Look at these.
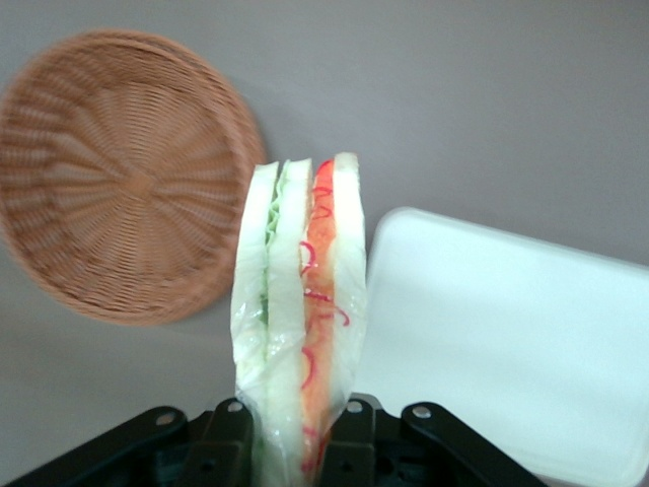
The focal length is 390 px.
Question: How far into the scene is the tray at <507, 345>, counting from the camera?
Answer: The depth is 45.0 centimetres.

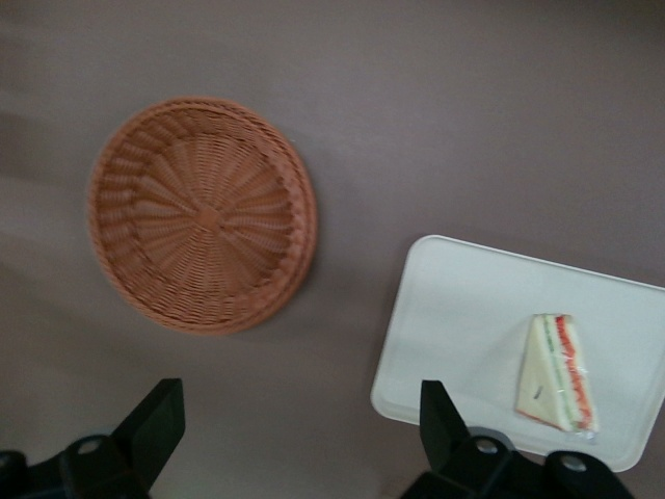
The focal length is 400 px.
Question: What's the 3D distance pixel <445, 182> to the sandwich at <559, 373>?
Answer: It's about 27.6 centimetres.

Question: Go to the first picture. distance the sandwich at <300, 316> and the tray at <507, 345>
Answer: I'd say 40.3 centimetres.

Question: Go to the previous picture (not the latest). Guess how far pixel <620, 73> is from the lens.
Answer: Looks like 40.6 centimetres.

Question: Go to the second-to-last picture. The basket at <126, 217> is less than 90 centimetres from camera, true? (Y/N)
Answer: Y

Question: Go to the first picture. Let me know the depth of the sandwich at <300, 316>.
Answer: Somewhere near 12.2 centimetres.

